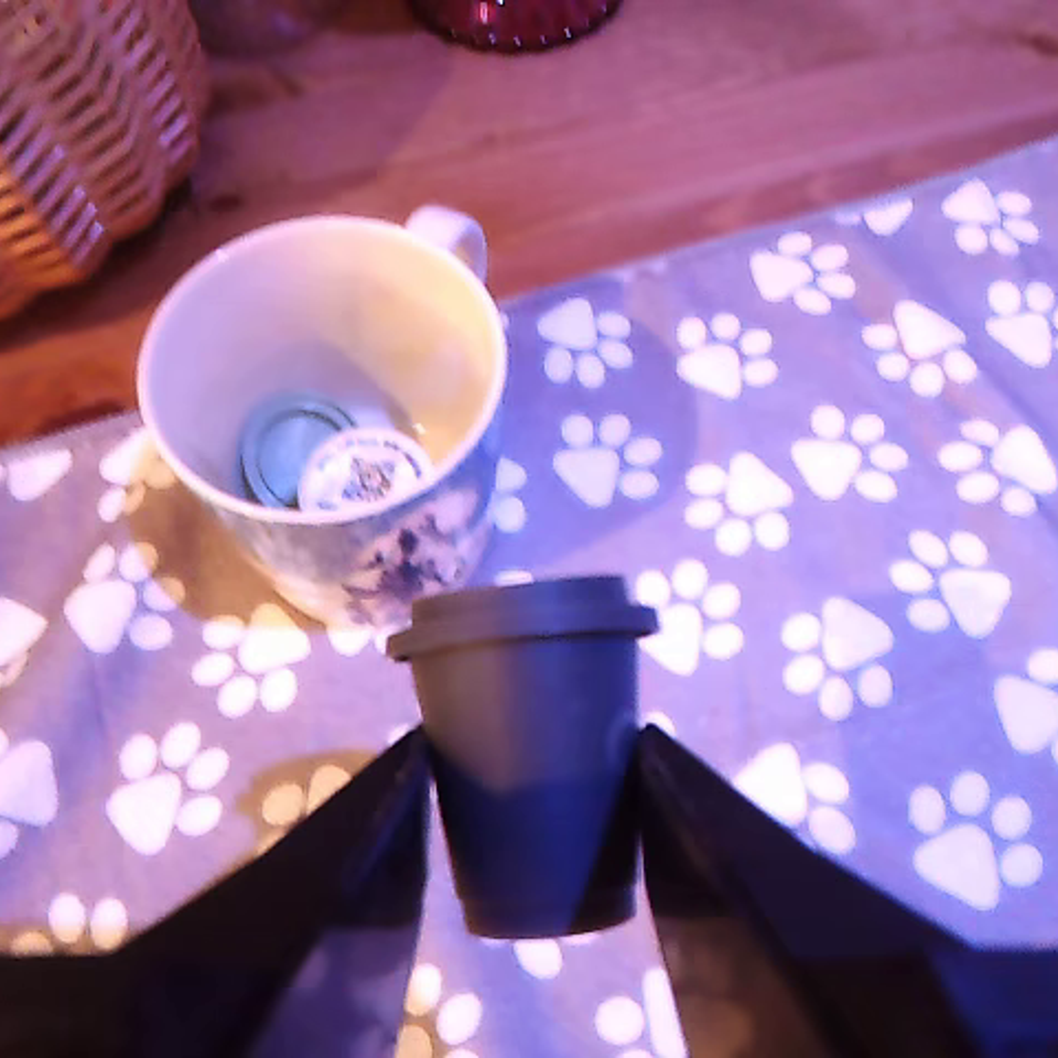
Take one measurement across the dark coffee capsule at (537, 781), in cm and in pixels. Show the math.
Physical size: about 4.0 cm
Opposite edges: (517, 586), (554, 934)
Apparent size = sqrt((554 - 517)^2 + (934 - 586)^2) = 350 px
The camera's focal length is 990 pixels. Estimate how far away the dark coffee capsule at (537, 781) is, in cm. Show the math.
Distance = focal length * physical size / apparent size = 990 * 4.0 / 350 = 11.3 cm
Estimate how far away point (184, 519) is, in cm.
29.1
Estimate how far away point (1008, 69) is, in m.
0.368
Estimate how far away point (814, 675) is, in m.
0.269
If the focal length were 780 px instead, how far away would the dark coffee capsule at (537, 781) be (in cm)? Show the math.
Distance = focal length * physical size / apparent size = 780 * 4.0 / 350 = 8.9 cm
